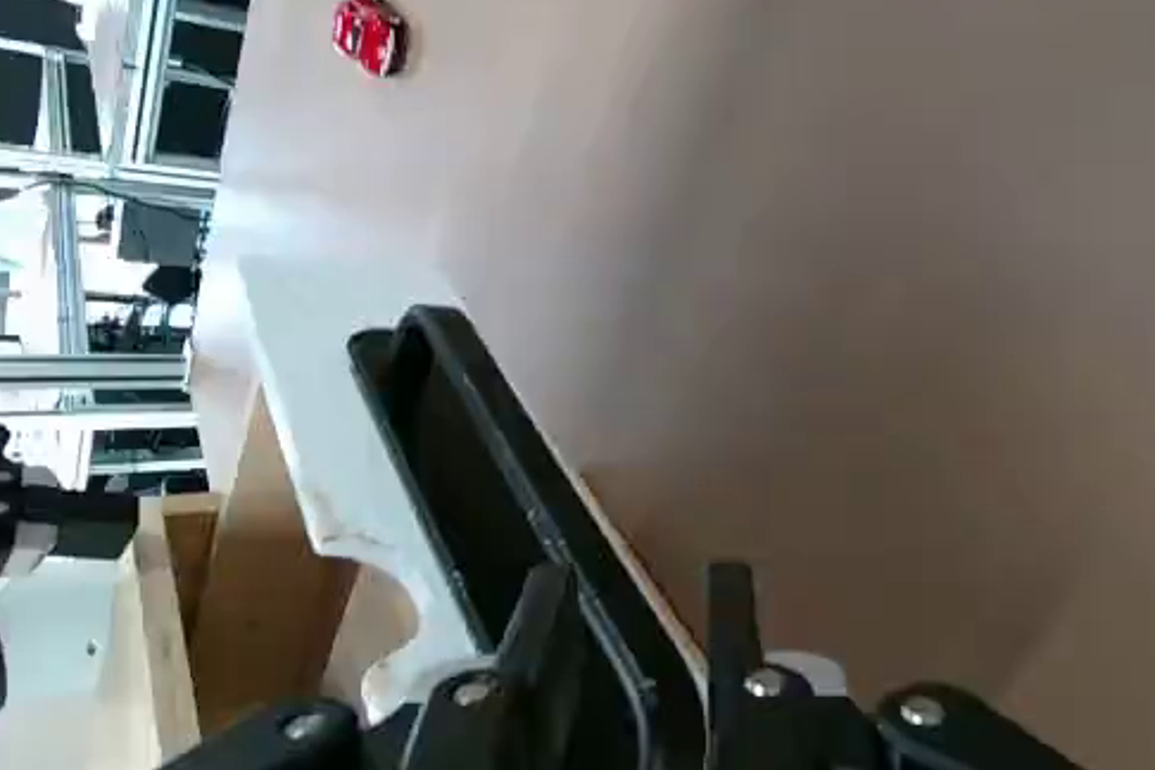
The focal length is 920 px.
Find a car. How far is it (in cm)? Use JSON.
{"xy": [369, 27], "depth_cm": 73.1}
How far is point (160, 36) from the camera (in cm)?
173.2
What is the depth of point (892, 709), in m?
0.10
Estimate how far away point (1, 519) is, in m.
0.33
